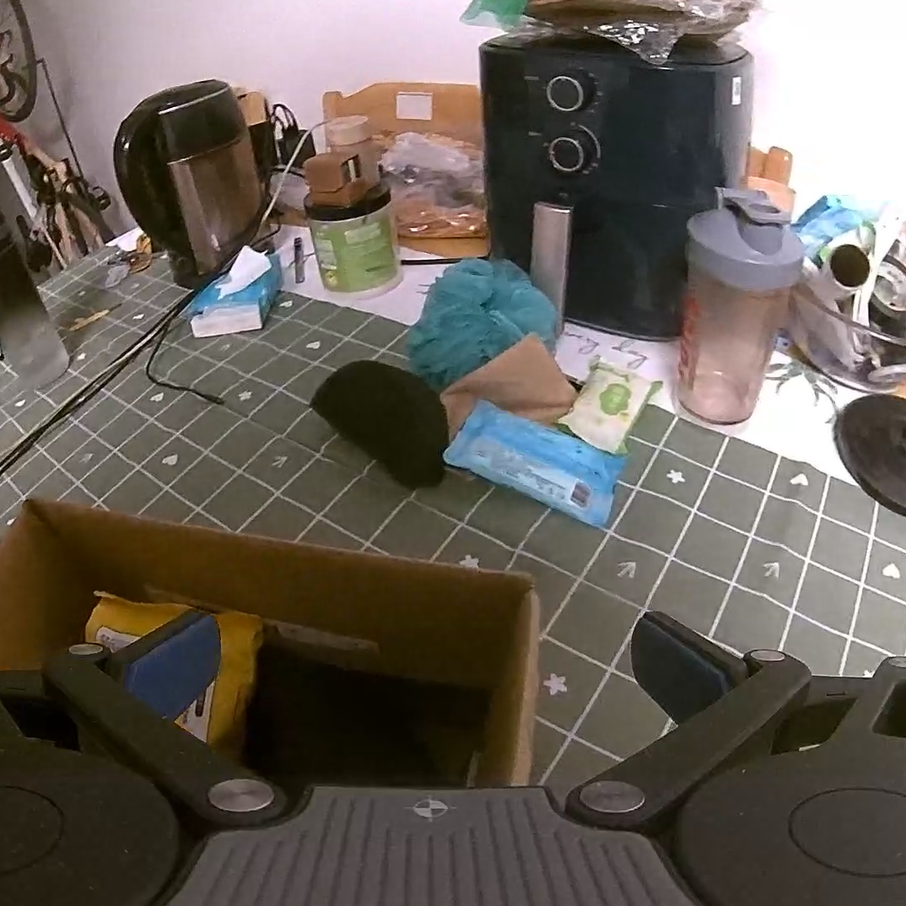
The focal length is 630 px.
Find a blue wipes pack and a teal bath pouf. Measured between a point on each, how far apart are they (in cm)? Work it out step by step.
Blue wipes pack: at (535, 465), depth ≈ 44.3 cm
Teal bath pouf: at (480, 313), depth ≈ 48.1 cm
Offset in the image plane ≈ 12.3 cm
Depth offset = 48.1 - 44.3 = 3.8 cm
Total distance = √(offset in the image plane² + depth offset²) = √(12.3² + 3.8²) = 12.9 cm
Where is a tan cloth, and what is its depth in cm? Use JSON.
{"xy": [514, 389], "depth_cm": 48.0}
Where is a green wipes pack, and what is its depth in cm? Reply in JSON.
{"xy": [611, 401], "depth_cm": 48.2}
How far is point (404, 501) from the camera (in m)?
0.46
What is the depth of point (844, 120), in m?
0.55
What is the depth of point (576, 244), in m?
0.52
